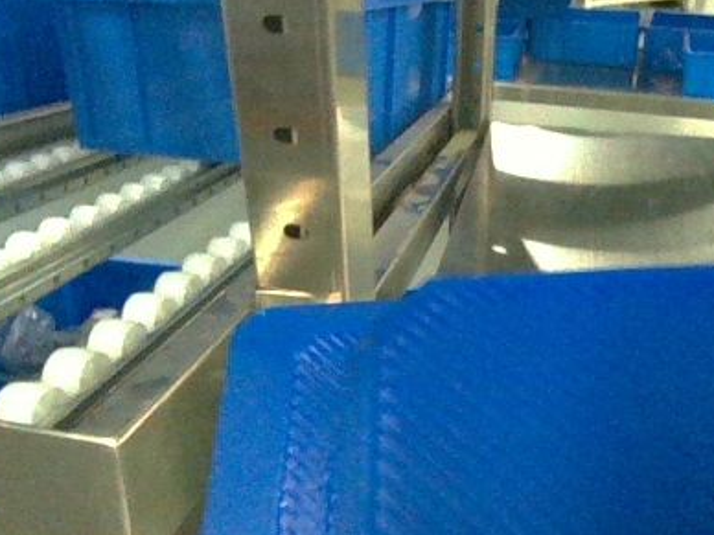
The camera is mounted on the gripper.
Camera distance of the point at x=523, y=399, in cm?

It's roughly 7.7 cm from the lens.

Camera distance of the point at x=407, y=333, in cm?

It's roughly 8.4 cm from the lens.

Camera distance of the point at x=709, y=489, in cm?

It's roughly 6.6 cm from the lens.

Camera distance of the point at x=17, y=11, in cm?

It's roughly 91.3 cm from the lens.

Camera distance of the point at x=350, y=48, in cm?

It's roughly 34.2 cm from the lens.

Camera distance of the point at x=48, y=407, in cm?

It's roughly 32.8 cm from the lens.

